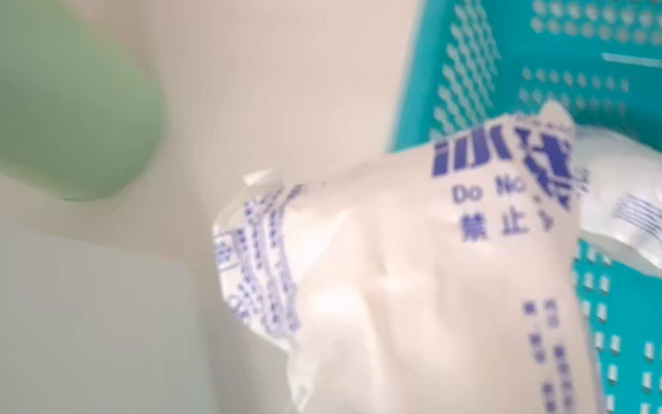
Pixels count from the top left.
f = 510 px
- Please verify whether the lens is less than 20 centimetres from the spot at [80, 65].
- Nope
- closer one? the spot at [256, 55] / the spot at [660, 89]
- The spot at [660, 89] sits closer.
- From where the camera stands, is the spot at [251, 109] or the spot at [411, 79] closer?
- Should be the spot at [411, 79].
